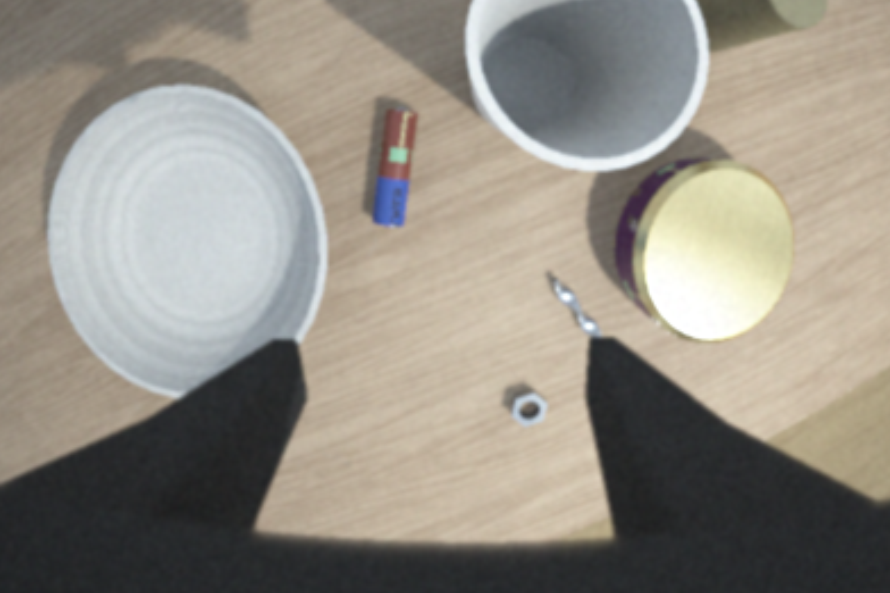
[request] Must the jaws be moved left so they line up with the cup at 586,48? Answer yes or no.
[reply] No.
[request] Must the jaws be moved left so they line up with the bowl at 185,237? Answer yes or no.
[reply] Yes.
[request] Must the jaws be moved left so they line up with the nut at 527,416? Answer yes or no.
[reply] No.
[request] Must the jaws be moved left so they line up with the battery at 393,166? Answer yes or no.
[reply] Yes.
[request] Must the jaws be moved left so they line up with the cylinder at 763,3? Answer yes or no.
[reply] No.
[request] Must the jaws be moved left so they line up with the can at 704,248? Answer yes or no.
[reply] No.
